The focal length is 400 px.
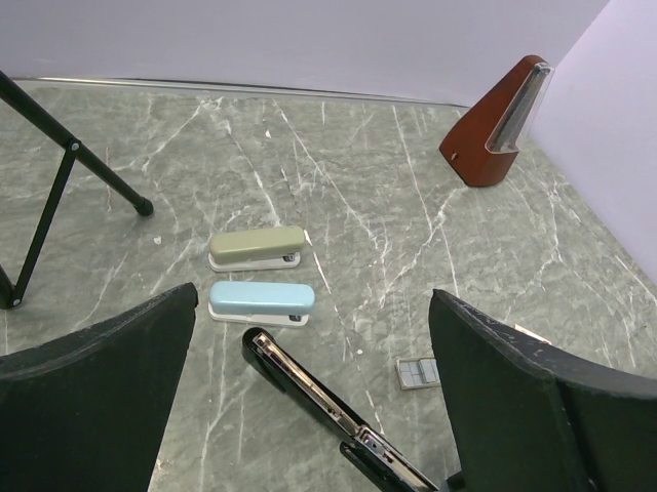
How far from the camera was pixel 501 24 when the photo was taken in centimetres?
73.1

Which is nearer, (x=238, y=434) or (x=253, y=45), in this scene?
(x=238, y=434)

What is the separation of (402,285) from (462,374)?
0.41 m

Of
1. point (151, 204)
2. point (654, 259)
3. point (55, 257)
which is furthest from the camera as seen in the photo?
point (654, 259)

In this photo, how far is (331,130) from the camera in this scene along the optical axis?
0.67 metres

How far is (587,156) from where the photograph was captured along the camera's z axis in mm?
809

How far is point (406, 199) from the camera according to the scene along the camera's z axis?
622 millimetres

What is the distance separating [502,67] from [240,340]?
76.3 centimetres

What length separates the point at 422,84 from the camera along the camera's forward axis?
803mm

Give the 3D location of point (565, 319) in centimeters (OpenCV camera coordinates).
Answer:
(34.3, 10.2, 57.4)

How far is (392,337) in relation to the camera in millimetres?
469

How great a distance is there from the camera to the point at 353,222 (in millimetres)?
559

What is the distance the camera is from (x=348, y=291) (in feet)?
1.60

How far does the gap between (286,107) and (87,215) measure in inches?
14.26

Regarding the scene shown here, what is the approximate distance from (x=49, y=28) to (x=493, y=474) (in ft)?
2.22

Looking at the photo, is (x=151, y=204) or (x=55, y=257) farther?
(x=151, y=204)

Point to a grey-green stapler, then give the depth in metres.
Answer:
(258, 247), 0.435 metres

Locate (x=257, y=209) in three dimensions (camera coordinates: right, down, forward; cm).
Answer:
(-9.0, -5.1, 52.1)

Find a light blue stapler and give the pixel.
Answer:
(262, 299)
